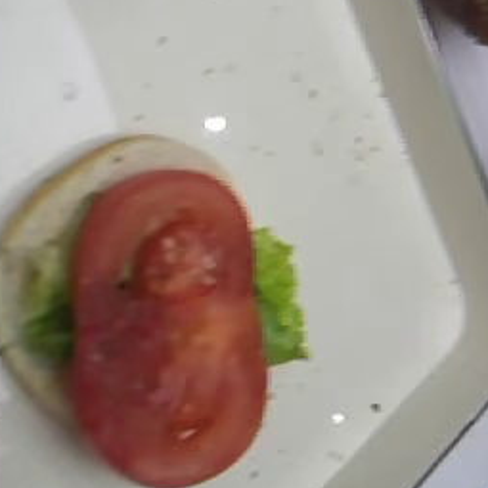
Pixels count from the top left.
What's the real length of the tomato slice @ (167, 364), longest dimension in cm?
about 8.9 centimetres
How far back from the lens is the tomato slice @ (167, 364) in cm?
about 25.8 centimetres
